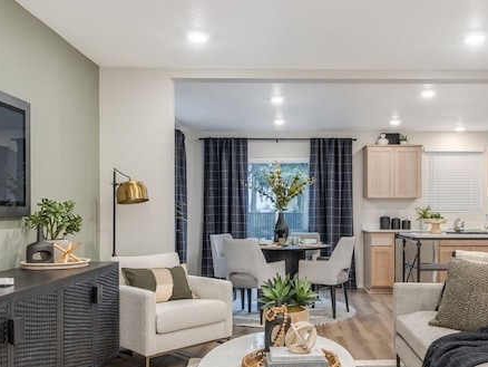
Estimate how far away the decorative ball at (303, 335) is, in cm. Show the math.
Edge pixels: (285, 337), (317, 337)
True size ~ 15.2 cm
Apparent size = 317 - 285 = 32 px
Focal length ~ 450 px
Depth = focal length * true size / apparent size = 450 * 15.2 / 32 = 213.8 cm
